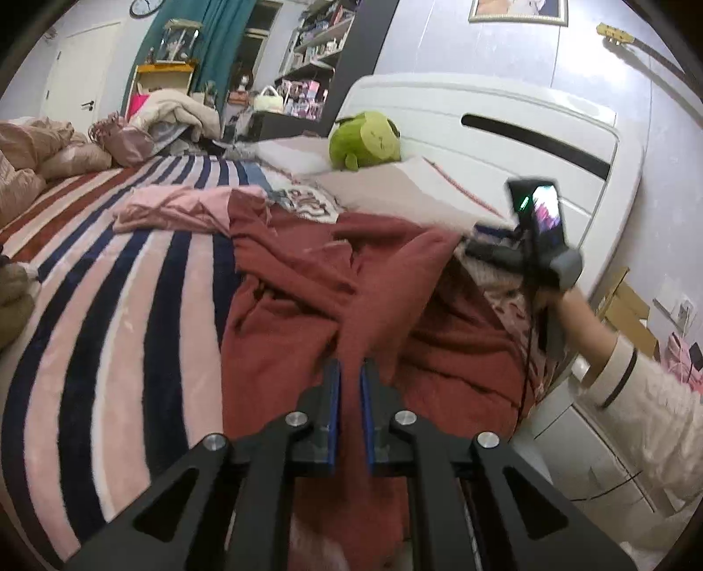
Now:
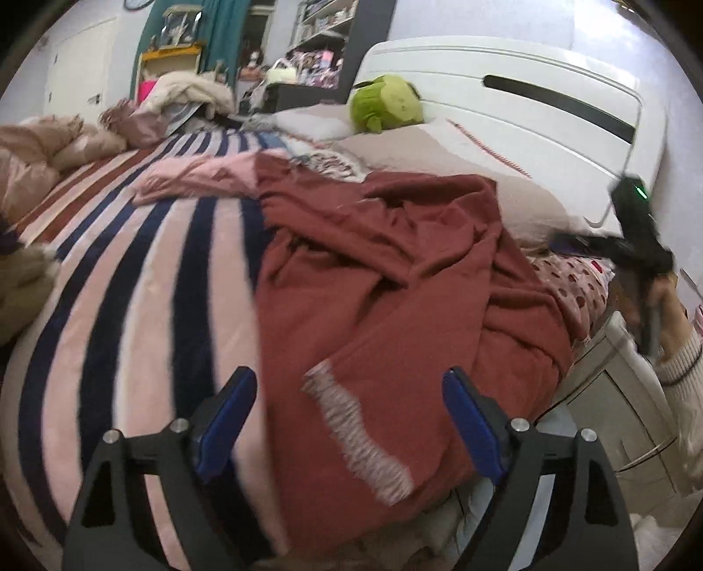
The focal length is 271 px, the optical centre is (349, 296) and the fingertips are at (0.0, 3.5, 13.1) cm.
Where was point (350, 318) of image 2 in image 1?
[308, 368]
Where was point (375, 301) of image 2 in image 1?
[333, 351]
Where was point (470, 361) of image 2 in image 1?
[421, 407]
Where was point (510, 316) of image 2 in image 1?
[466, 361]
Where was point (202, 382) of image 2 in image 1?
[170, 423]
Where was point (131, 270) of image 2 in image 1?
[108, 301]
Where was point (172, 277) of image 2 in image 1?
[147, 314]
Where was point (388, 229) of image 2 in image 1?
[352, 277]
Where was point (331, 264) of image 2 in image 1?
[294, 312]
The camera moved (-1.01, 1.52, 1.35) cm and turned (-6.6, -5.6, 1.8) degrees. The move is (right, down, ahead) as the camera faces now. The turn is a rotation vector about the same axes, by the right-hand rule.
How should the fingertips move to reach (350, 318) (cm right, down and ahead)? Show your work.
Same point in image 1: (308, 368)
Lens distortion: too large to triangulate
Depth ≈ 18.2 cm
Right of the camera = (x − centre x) × depth / focal length = (350 − 349) × 18.2 / 271 = 0.1 cm
Down from the camera = (y − centre y) × depth / focal length = (318 − 296) × 18.2 / 271 = 1.5 cm
From the fingertips = (right, down, depth) − fingertips = (0.1, 1.5, 18.2) − (0.0, 3.5, 13.1) = (0.1, -2.0, 5.1) cm
Would closing now pinch that exact spot? no
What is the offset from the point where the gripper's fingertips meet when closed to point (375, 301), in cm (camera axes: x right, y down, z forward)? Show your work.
Same point in image 1: (333, 351)
Lens distortion: small
Corrected for the turn = (333, 351) rotated by (6.6, 5.6, -1.8) degrees = (361, 319)
Disparity in y = 319 − 301 = 18 px
Pixels from centre = 319 − 296 = 23 px
Depth = (focal length × move down − pixels from centre × move ahead) / disparity = (271 × 1.52 − 23 × 1.35) / 18 = (411.92 − 31.05) / 18 = 380.87 / 18 = 21.2 cm
Right of the camera = (x − centre x) × depth / focal length = (375 − 349) × 21.2 / 271 = 2.0 cm
Down from the camera = (y − centre y) × depth / focal length = (301 − 296) × 21.2 / 271 = 0.4 cm
From the fingertips = (right, down, depth) − fingertips = (2.0, 0.4, 21.2) − (0.0, 3.5, 13.1) = (2.0, -3.1, 8.1) cm
Would closing now pinch that exact spot? no
